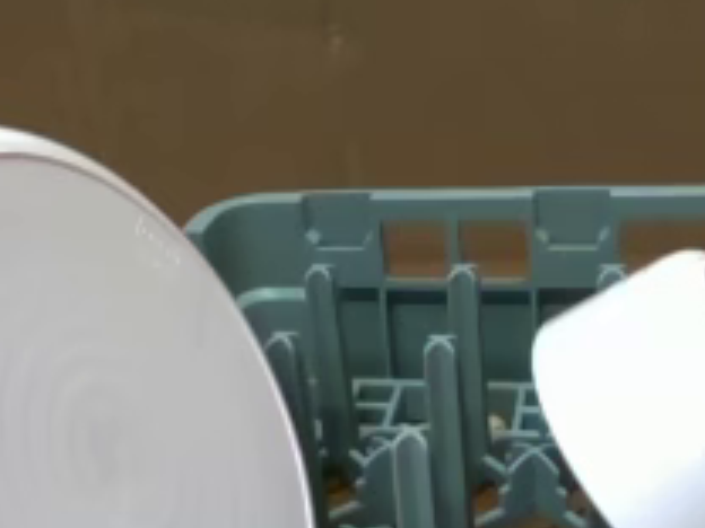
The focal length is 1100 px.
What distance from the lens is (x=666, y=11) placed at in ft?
1.842

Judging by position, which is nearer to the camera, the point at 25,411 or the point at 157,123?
the point at 25,411

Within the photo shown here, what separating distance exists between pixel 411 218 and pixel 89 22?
0.270 meters

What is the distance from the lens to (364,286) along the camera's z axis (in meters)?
0.467

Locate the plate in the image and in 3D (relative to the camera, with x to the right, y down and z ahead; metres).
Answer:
(22, 512), at (-0.068, 0.051, 0.225)

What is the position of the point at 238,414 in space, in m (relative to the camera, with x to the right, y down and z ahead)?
(-0.032, 0.043, 0.311)

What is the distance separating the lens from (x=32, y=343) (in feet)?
0.818

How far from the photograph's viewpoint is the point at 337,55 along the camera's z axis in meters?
0.603

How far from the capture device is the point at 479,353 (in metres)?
0.418

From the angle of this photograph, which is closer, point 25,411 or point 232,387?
point 25,411

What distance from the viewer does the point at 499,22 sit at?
0.580 m

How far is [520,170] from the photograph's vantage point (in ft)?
1.997

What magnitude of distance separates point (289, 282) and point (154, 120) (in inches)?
8.28

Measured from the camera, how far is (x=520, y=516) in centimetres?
40.2

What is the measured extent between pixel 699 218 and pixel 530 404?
0.101 meters

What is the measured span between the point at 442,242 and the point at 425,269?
14 mm

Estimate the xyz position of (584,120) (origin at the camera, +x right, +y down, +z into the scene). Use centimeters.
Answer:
(12.4, -7.7, 59.1)
